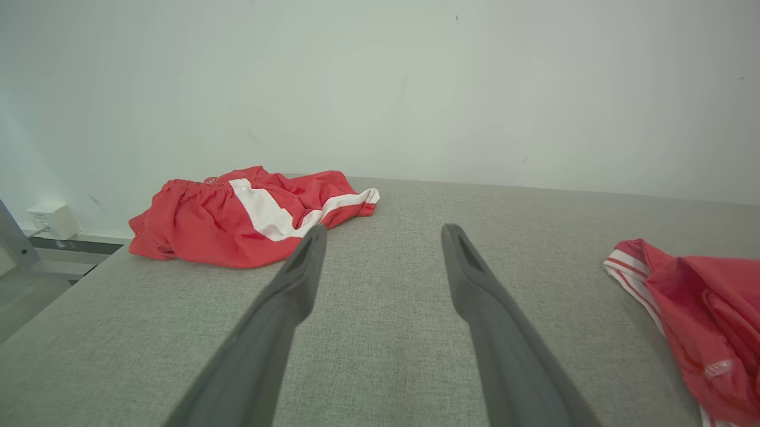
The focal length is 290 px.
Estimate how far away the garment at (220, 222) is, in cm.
30.9
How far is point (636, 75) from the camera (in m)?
0.518
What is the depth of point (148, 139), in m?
0.630
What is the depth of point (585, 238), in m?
0.322
